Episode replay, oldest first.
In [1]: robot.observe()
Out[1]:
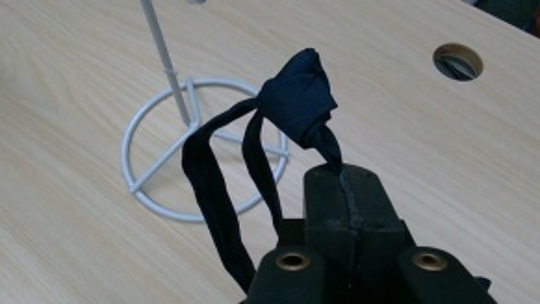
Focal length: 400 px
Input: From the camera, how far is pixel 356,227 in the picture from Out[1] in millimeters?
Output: 83 millimetres
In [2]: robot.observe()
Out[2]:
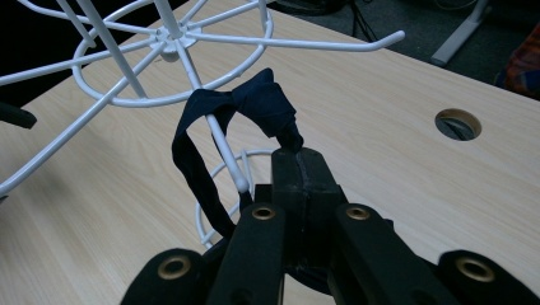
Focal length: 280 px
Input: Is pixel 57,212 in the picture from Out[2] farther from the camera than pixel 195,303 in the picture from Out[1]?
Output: Yep
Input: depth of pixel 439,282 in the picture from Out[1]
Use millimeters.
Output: 65 millimetres
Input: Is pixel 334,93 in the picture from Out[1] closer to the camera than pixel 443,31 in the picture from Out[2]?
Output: Yep
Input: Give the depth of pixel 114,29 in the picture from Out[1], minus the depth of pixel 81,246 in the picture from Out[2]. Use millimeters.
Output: 112 millimetres
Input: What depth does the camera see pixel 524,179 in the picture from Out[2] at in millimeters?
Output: 282 millimetres
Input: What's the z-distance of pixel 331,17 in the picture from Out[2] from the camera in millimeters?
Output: 1559 millimetres
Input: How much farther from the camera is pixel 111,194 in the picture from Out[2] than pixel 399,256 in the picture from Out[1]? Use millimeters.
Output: 264 millimetres
